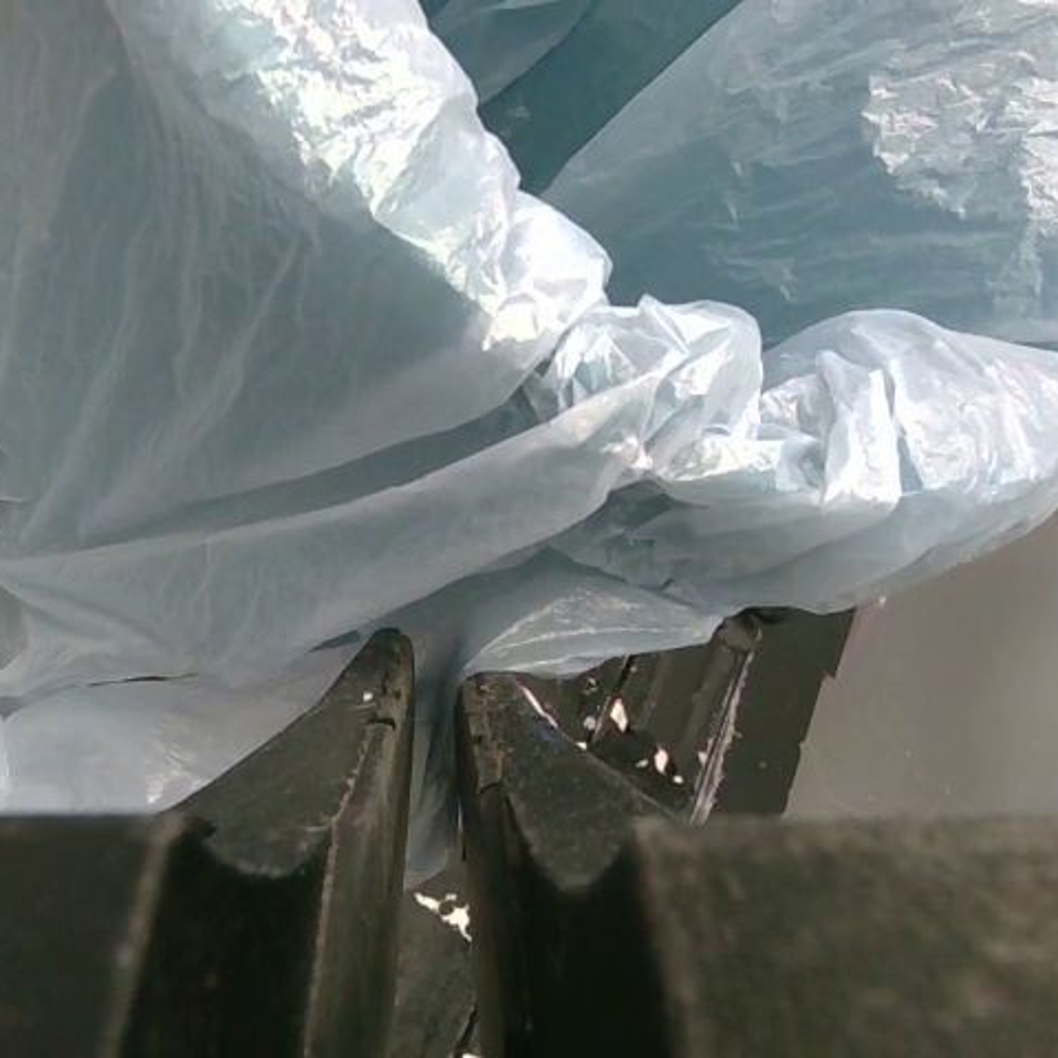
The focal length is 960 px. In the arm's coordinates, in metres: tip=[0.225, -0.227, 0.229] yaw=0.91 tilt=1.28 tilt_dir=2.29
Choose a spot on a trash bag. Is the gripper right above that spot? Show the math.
Trash bag: pixel (115, 600)
Going straight down, the gripper lands at: (430, 651)
Offset right in the image ≈ -0.036 m
Offset up in the image ≈ 0.015 m
Image right, in the arm's axes = (cos(yaw), sin(yaw)) = (cos(0.91), sin(0.91)) = (0.614, 0.790)
Image up, in the arm's axes = (-sin(yaw), cos(yaw)) = (-0.790, 0.614)
Move = offset right × image right + offset up × image up = -0.036 × (0.614, 0.790) + 0.015 × (-0.790, 0.614) = (-0.034, -0.019) m
Target = tip + move = (0.225, -0.227) + (-0.034, -0.019) = (0.191, -0.246) m
Length of the move = √((-0.034)² + (-0.019)²) = 0.039 m
Lined up (within 0.02 m)? 0.039 ≥ 0.02, so no
